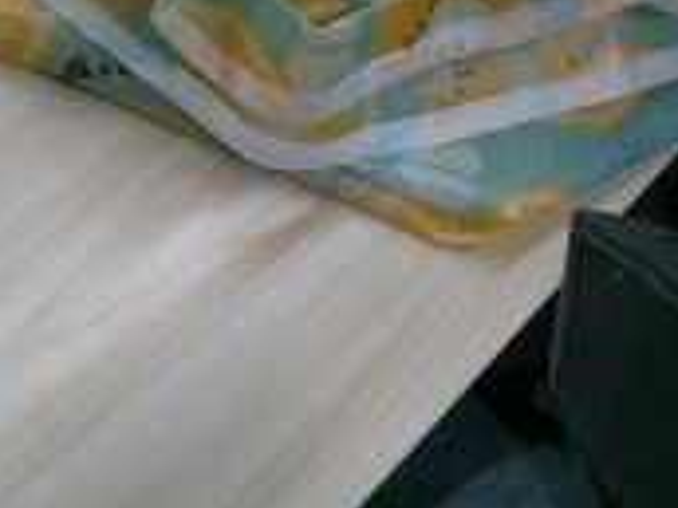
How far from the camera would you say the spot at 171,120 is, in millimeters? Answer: approximately 187 millimeters
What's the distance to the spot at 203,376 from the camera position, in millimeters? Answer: approximately 170 millimeters
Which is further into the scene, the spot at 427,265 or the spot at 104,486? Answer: the spot at 427,265
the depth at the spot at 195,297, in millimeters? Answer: approximately 176 millimeters
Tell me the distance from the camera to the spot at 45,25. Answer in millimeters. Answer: approximately 177 millimeters
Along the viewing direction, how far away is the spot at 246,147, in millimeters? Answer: approximately 176 millimeters
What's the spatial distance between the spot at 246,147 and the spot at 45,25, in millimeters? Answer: approximately 53 millimeters
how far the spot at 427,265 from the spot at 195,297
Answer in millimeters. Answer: approximately 52 millimeters
